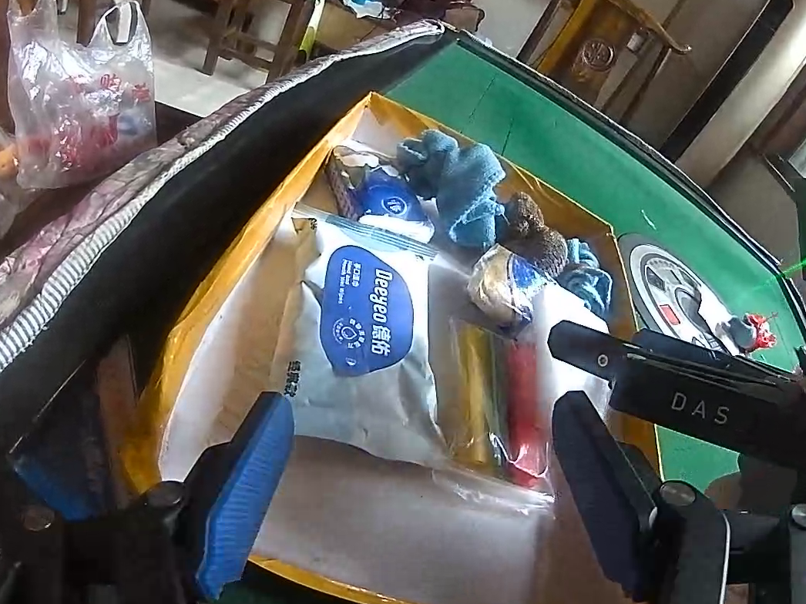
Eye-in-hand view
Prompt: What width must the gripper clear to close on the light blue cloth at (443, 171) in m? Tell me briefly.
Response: I'd say 0.05 m.

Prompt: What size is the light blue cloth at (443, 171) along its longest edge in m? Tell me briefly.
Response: That's around 0.08 m.

